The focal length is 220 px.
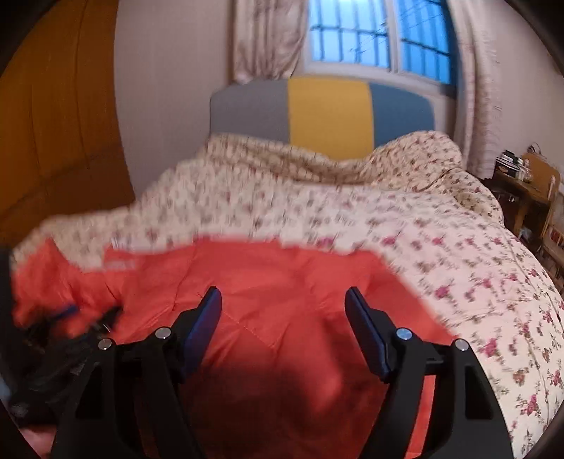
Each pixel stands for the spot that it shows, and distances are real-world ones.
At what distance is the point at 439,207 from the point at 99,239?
34.40 inches

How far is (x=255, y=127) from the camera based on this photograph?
893 mm

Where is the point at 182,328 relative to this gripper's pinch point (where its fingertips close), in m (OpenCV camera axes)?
(-0.042, 0.001, -0.053)

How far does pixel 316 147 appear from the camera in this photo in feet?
2.927

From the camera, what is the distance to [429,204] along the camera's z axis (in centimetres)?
53.9

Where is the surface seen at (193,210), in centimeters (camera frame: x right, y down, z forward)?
(-18.3, -5.3, 41.9)

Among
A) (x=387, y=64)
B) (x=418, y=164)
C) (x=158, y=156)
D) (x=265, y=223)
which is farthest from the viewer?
(x=158, y=156)

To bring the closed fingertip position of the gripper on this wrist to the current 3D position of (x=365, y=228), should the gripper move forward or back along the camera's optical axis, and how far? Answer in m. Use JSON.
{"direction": "forward", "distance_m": 0.213}

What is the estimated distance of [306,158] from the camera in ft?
2.797

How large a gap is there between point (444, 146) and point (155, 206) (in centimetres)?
122.1

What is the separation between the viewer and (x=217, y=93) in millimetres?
871

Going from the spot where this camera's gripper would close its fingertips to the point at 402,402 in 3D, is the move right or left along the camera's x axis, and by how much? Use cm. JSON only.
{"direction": "right", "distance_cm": 3.1}

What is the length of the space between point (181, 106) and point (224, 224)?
126.9cm

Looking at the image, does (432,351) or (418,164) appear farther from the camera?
(418,164)

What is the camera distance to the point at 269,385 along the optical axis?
99 mm

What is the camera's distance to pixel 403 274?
25.7 centimetres

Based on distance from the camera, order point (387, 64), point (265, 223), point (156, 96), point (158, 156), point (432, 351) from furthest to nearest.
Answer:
1. point (158, 156)
2. point (156, 96)
3. point (387, 64)
4. point (265, 223)
5. point (432, 351)

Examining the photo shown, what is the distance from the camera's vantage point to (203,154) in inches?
36.20

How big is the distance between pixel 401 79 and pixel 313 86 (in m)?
0.689

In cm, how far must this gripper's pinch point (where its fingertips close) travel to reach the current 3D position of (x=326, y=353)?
4.5

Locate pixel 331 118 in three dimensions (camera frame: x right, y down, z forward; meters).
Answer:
(0.219, -0.526, 0.849)

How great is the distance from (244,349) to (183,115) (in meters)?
1.503

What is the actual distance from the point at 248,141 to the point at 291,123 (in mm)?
207

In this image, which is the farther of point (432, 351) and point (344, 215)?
point (344, 215)

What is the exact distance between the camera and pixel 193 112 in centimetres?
115.7

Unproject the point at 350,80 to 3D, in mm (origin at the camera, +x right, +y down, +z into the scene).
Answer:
(334, -759, 812)
